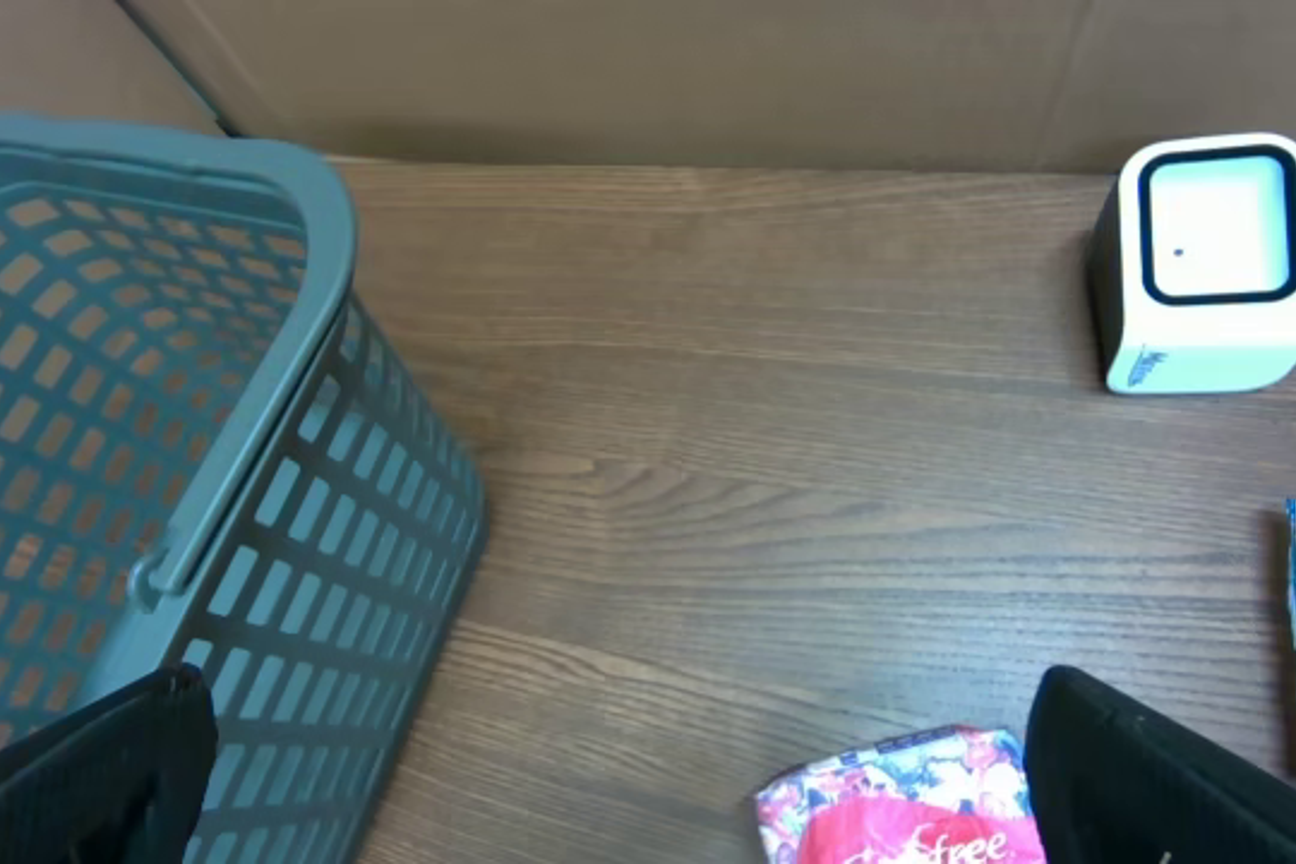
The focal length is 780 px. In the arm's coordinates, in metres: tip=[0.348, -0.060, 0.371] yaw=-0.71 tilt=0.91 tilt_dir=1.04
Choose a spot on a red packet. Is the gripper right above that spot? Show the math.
Red packet: pixel (906, 802)
Spot straight below the gripper: (750, 778)
Gap right in the picture ≈ 0.074 m
Gap up in the picture ≈ -0.011 m
Picture right, in the arm's axes = (cos(yaw), sin(yaw)) = (cos(-0.71), sin(-0.71)) = (0.758, -0.652)
Picture up, in the arm's axes = (-sin(yaw), cos(yaw)) = (0.652, 0.758)
Move = gap right · picture right + gap up · picture up = 0.074 · (0.758, -0.652) + (-0.011) · (0.652, 0.758) = (0.049, -0.057) m
New position = tip + move = (0.348, -0.060) + (0.049, -0.057) = (0.397, -0.117) m
Distance to move = √(0.049² + (-0.057)²) = 0.075 m
Lined up (within 0.02 m)? 0.075 ≥ 0.02, so no
